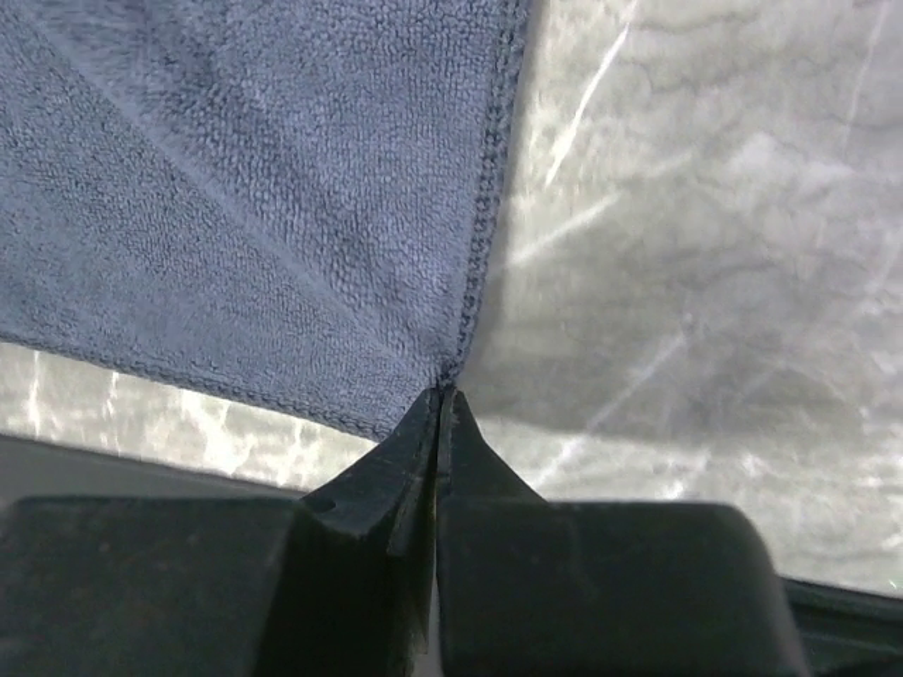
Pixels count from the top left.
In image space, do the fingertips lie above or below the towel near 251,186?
below
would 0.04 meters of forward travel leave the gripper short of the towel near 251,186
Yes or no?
no
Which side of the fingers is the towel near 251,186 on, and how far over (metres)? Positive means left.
+0.045
